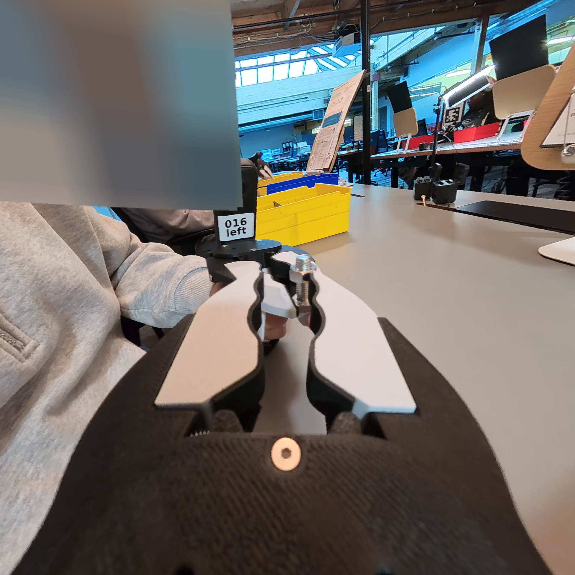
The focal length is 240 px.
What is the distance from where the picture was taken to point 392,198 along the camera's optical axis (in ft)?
2.75

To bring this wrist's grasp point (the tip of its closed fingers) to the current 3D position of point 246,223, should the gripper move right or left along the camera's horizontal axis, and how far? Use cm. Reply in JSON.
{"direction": "left", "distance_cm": 4.6}

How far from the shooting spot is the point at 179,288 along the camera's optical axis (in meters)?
0.31

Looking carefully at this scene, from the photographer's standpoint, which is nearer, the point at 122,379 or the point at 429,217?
the point at 122,379

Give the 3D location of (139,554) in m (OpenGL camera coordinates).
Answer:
(-0.023, -0.042, -0.038)

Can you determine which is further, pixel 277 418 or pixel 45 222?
pixel 45 222

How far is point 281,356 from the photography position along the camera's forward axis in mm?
278

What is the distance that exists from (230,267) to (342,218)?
1.470 ft

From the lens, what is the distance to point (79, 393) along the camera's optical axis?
0.22 metres

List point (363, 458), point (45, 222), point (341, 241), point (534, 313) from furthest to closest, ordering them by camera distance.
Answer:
point (341, 241) > point (534, 313) > point (45, 222) > point (363, 458)

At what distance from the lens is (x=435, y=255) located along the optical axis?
0.42 meters

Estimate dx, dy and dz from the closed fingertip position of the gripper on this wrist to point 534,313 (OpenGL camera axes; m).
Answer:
(0.269, -0.036, -0.117)

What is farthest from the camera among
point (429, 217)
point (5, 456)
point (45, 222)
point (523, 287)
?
point (429, 217)

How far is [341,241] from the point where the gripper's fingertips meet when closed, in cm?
44.6

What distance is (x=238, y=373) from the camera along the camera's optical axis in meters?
0.07

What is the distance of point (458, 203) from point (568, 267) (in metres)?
0.39

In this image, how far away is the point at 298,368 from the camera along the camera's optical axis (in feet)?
0.84

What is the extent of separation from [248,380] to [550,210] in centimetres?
72.2

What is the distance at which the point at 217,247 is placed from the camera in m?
0.26

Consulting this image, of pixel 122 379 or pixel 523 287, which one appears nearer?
pixel 122 379

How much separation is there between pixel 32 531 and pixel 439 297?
41.0 centimetres

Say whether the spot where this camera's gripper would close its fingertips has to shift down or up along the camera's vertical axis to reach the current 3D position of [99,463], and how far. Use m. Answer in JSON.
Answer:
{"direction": "down", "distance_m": 0.045}

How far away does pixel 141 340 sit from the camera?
45.7 cm

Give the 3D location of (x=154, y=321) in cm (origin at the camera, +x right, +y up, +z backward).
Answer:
(-18.2, -4.6, -33.1)

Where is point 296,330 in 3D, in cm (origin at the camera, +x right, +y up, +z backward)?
(1.2, -5.5, -31.2)

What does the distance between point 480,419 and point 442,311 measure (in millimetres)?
138

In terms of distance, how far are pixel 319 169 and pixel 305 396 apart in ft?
4.31
